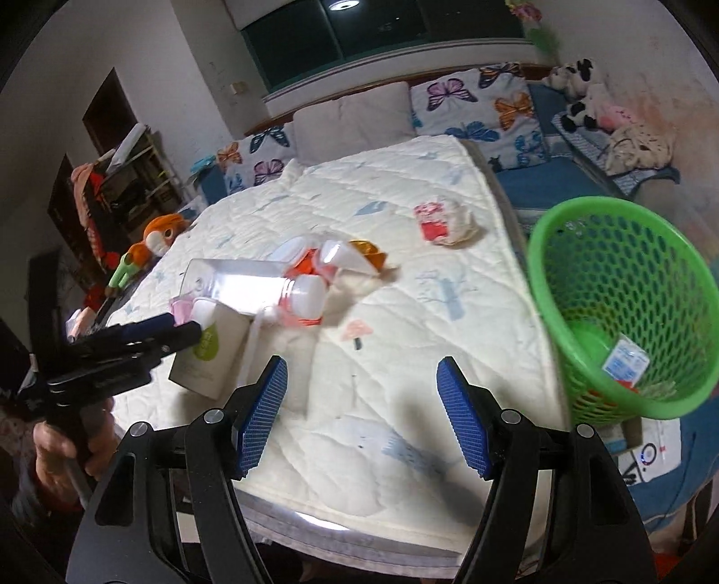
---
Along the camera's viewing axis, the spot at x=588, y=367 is 5.5 in out.
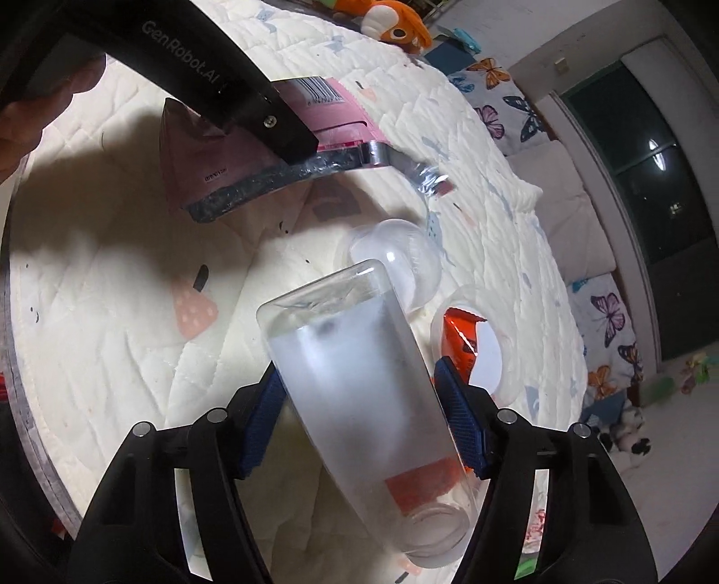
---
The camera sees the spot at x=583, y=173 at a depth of 48.9 in.
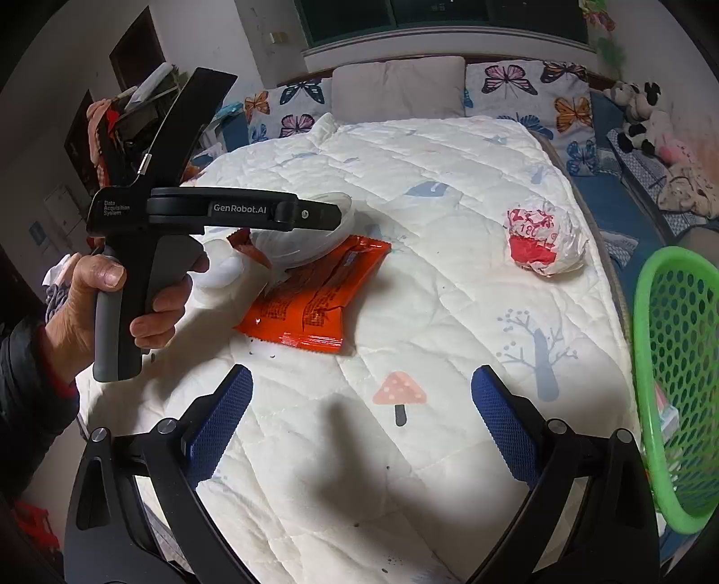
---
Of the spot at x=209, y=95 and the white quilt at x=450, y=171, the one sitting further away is the white quilt at x=450, y=171.
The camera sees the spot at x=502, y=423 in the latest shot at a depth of 3.2 in.
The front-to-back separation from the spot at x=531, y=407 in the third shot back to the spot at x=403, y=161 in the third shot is 10.2 in.
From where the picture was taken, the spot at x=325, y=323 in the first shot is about 10.1 in away.
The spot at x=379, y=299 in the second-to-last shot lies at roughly 3.5 in from the camera.
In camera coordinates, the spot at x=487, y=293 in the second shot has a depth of 8.4 in.
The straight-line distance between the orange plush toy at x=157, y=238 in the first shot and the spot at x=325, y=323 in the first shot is 26.0 in.
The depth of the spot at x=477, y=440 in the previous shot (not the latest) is 2.6 in.
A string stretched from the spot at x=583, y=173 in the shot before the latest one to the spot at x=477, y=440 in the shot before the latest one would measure 78.9 in.
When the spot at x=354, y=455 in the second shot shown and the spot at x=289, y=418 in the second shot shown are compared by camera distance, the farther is the spot at x=289, y=418 in the second shot shown.
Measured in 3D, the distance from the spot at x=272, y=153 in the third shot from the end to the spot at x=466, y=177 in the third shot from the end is 46.1 in.
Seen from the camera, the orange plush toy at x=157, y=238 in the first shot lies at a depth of 23.8 in.
